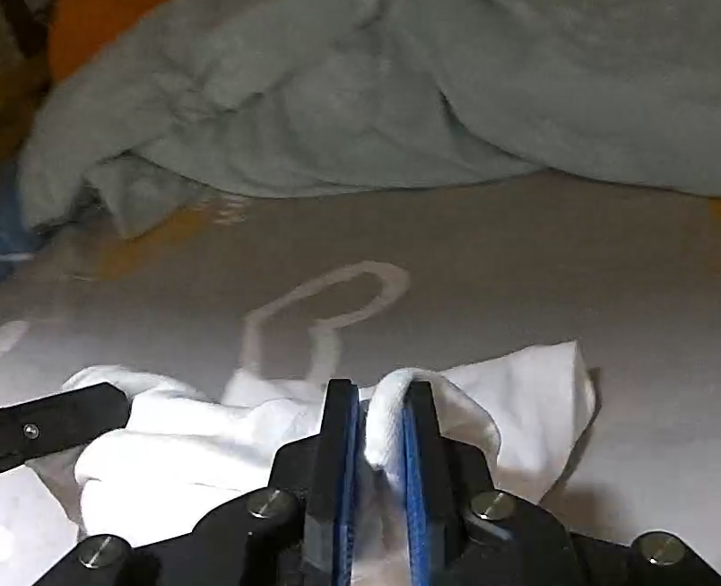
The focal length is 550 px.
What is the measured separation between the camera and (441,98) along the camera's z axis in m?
0.438

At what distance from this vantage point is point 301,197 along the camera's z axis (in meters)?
0.530

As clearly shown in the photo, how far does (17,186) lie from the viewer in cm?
74.7

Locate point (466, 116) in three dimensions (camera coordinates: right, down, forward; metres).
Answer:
(0.084, -0.140, 0.418)

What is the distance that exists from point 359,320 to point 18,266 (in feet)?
2.070

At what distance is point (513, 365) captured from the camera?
240 millimetres

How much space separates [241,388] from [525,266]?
0.200 metres

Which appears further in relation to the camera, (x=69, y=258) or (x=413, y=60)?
(x=69, y=258)

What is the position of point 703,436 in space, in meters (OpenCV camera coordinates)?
(0.150, 0.066, 0.204)

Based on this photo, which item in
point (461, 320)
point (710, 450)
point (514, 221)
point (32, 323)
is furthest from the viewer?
point (32, 323)

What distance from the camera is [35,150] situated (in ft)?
2.348

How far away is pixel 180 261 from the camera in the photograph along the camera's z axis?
0.528 m

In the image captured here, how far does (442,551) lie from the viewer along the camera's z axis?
73mm

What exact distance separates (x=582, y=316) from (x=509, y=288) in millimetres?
54

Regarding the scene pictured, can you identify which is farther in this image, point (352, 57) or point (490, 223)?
point (352, 57)

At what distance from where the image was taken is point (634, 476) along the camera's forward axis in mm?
207

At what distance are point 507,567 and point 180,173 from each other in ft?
2.070

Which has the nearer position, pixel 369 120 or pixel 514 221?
pixel 514 221

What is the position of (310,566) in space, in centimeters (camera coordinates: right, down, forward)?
(-0.7, 3.9, 7.3)

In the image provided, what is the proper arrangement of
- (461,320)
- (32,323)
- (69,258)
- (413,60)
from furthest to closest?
(69,258) → (32,323) → (413,60) → (461,320)

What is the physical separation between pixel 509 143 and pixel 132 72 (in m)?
0.535

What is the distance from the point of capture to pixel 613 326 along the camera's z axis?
27.6 centimetres

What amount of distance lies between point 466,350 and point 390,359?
4.6 centimetres
